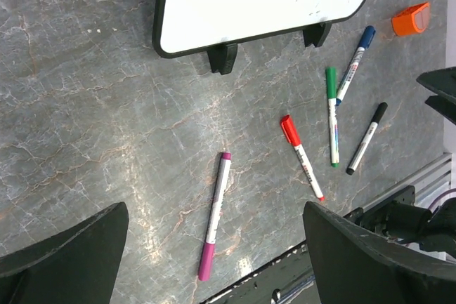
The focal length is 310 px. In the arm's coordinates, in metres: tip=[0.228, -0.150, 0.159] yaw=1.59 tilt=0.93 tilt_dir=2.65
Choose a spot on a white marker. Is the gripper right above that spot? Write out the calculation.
White marker: at (204, 269)
Spot straight below the gripper: (124, 175)
Gap right in the image ≈ 0.082 m
Gap up in the image ≈ -0.109 m
Image right, in the arm's axes = (cos(yaw), sin(yaw)) = (cos(1.59), sin(1.59)) = (-0.019, 1.000)
Image up, in the arm's axes = (-sin(yaw), cos(yaw)) = (-1.000, -0.019)
Move = gap right × image right + gap up × image up = 0.082 × (-0.019, 1.000) + (-0.109) × (-1.000, -0.019) = (0.107, 0.084) m
New position = tip + move = (0.228, -0.150) + (0.107, 0.084) = (0.335, -0.066) m
Length of the move = √(0.107² + 0.084²) = 0.136 m
Lined up (within 0.02 m)? 0.136 ≥ 0.02, so no
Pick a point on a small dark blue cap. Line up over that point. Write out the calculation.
Small dark blue cap: at (370, 31)
Spot straight below the gripper: (124, 175)
Gap right in the image ≈ 0.369 m
Gap up in the image ≈ 0.191 m
Image right, in the arm's axes = (cos(yaw), sin(yaw)) = (cos(1.59), sin(1.59)) = (-0.019, 1.000)
Image up, in the arm's axes = (-sin(yaw), cos(yaw)) = (-1.000, -0.019)
Move = gap right × image right + gap up × image up = 0.369 × (-0.019, 1.000) + 0.191 × (-1.000, -0.019) = (-0.198, 0.365) m
New position = tip + move = (0.228, -0.150) + (-0.198, 0.365) = (0.030, 0.215) m
Length of the move = √((-0.198)² + 0.365²) = 0.415 m
Lined up already (within 0.02 m)? 0.415 ≥ 0.02, so no
